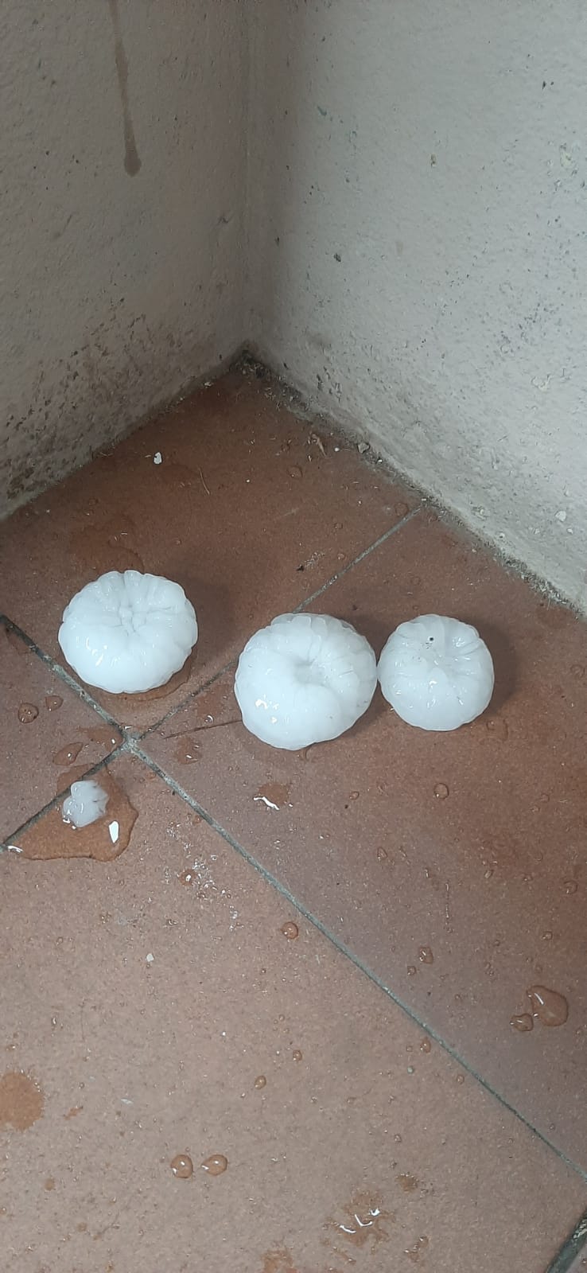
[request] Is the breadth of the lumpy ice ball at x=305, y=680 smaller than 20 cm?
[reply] Yes
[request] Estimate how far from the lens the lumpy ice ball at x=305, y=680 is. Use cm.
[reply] Approximately 73.5 cm.
